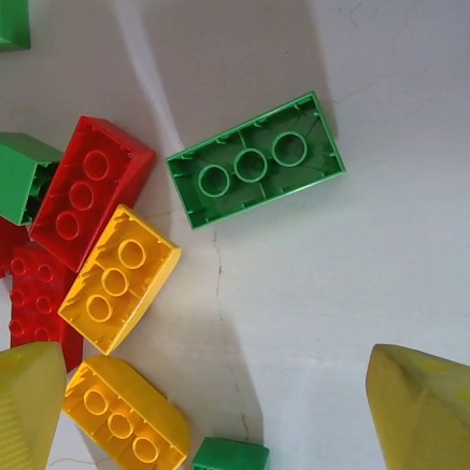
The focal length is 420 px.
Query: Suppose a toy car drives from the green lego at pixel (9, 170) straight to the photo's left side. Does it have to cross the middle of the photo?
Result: no
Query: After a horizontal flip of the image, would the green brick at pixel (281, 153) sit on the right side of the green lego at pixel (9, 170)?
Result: no
